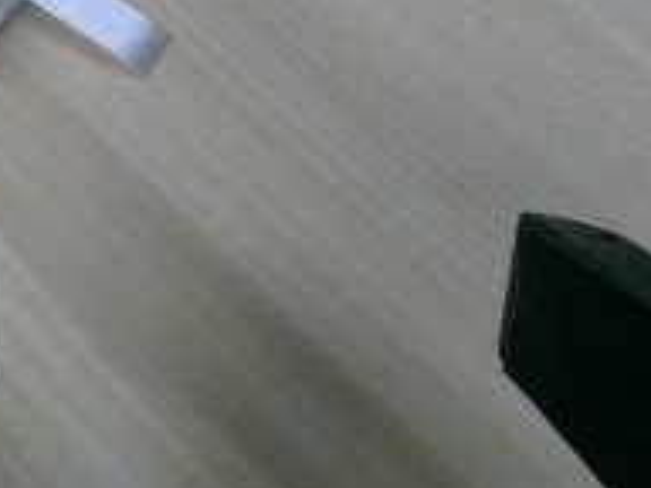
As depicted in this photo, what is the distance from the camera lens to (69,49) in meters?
0.147

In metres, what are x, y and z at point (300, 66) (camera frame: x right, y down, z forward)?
(-0.005, -0.036, 0.150)

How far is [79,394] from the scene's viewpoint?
14.2 cm

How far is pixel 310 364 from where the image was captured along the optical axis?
0.146 m

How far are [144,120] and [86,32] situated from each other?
0.023m

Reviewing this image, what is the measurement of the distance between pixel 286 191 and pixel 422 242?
0.091 ft

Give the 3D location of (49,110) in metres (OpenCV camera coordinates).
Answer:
(-0.057, -0.028, 0.146)

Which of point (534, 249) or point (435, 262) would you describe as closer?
point (534, 249)

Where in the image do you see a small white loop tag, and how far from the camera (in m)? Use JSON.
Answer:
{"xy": [96, 15], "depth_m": 0.147}

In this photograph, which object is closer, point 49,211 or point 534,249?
point 534,249

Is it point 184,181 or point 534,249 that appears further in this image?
point 184,181

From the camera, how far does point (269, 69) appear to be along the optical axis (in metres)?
0.150

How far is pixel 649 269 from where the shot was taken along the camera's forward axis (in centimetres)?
8.9

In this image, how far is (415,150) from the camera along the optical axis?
150 millimetres

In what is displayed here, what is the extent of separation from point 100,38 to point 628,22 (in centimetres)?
10.5

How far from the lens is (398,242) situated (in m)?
0.149

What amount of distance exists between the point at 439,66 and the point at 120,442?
0.098 m

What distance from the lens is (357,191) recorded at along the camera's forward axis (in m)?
0.149
